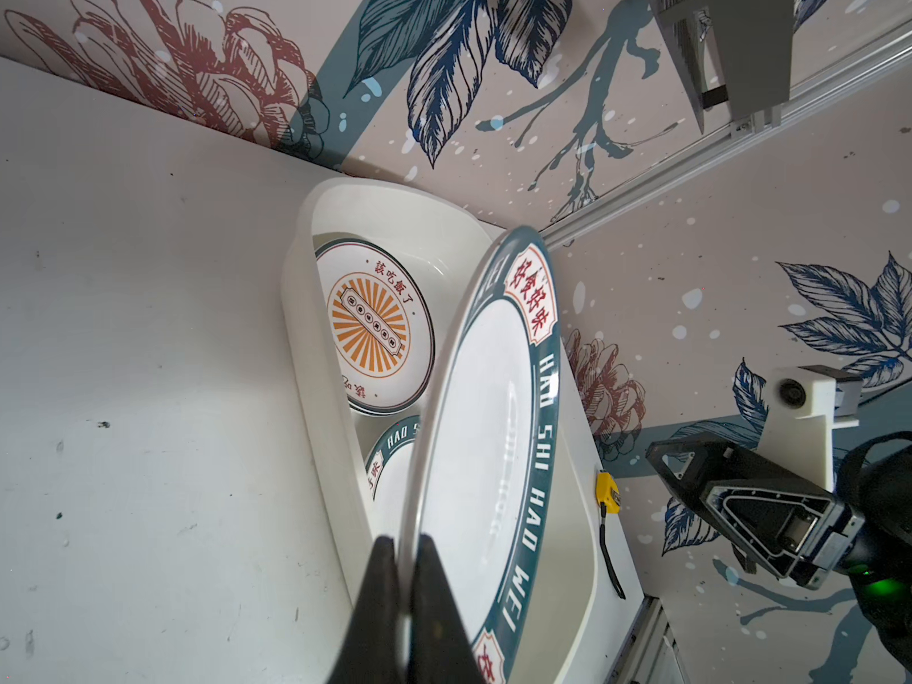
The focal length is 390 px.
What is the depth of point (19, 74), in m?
0.279
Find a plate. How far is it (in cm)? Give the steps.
Pixel: (382, 331)
Edge pixels: (363, 240), (398, 411)
Size in pixels = √((398 − 363)² + (411 − 240)²) = 175 px
True size ≈ 18.2 cm
Distance = focal length × true size / size in pixels = 390 × 18.2 / 175 = 40.6 cm
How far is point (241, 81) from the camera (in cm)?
36.7
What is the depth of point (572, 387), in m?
0.777
